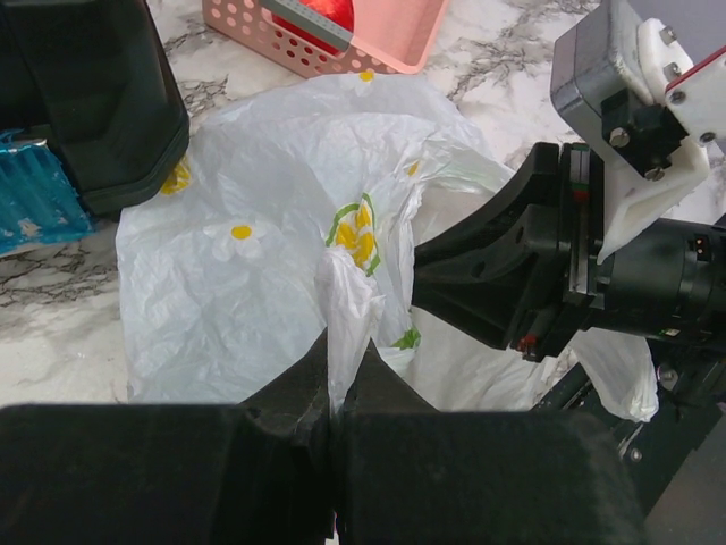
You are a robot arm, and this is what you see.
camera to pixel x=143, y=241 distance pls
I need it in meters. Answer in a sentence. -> Pixel x=143, y=241 has a depth from the camera of 0.26 meters.
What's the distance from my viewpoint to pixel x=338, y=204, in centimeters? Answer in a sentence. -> In this image, the depth of pixel x=338, y=204 is roughly 26 centimeters.
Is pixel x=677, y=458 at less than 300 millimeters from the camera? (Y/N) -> N
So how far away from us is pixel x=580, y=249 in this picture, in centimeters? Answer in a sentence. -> Relative to the camera, pixel x=580, y=249 sits at a depth of 17 centimeters.
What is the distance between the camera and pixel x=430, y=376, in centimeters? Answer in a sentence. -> Pixel x=430, y=376 sits 37 centimeters from the camera.
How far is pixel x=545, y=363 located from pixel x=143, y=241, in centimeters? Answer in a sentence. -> The estimated distance from pixel x=143, y=241 to pixel x=545, y=363 is 37 centimeters.
